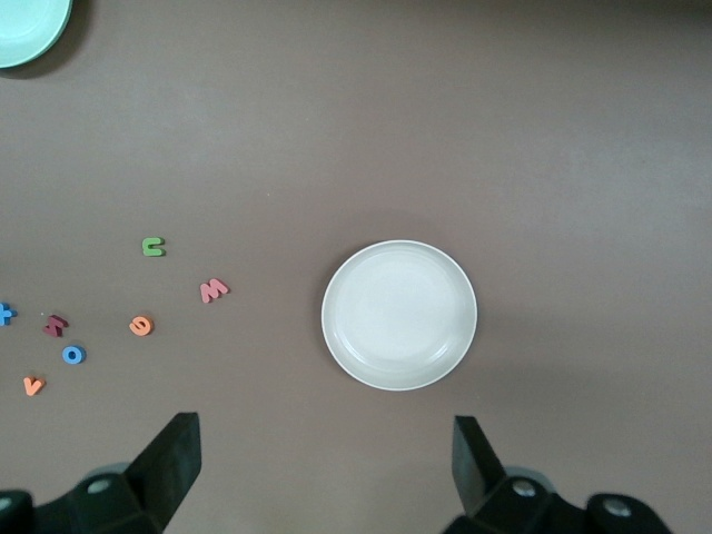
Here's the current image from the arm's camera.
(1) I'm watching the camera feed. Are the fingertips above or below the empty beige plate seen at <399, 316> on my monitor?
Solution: In the frame, the fingertips are below the empty beige plate seen at <399, 316>.
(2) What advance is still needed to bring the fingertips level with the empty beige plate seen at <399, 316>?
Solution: It's 40.0 cm.
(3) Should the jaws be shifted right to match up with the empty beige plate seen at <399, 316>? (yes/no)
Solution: yes
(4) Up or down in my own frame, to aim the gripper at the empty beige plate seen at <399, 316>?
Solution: It's down in the gripper's frame.
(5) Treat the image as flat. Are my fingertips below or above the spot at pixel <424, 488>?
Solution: The fingertips appear above the spot at pixel <424, 488> in the image.
